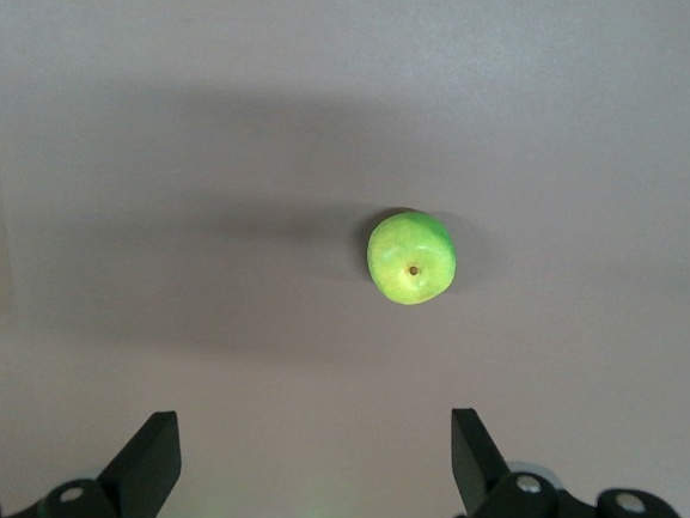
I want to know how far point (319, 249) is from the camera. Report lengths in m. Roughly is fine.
0.47 m

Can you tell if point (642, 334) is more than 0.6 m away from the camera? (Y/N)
N

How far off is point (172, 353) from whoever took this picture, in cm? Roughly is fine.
53 cm

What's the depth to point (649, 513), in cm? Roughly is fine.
9 cm

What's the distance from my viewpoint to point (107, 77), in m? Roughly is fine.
0.42 m

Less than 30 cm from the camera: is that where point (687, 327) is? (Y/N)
N

